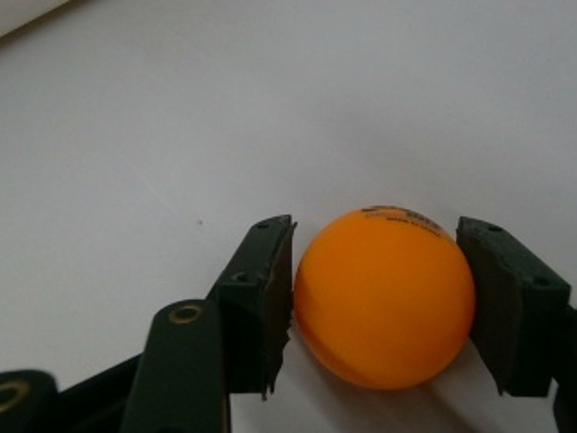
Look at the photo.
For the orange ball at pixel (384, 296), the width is 0.034 m.
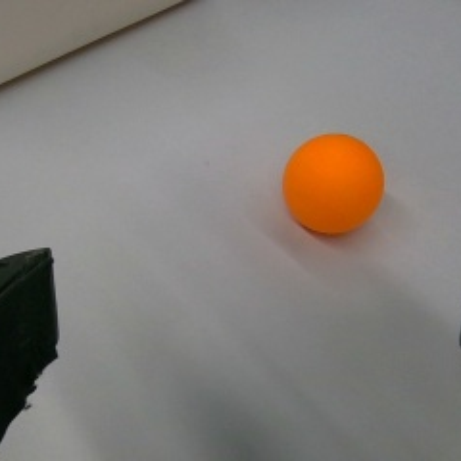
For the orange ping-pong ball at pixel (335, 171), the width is 0.038 m.
